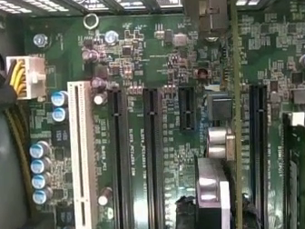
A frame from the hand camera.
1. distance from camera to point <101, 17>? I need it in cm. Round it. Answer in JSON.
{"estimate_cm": 21}
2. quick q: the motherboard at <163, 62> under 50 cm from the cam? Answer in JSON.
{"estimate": true}
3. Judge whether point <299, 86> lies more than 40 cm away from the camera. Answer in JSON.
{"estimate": false}
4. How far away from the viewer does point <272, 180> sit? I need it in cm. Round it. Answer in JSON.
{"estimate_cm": 21}
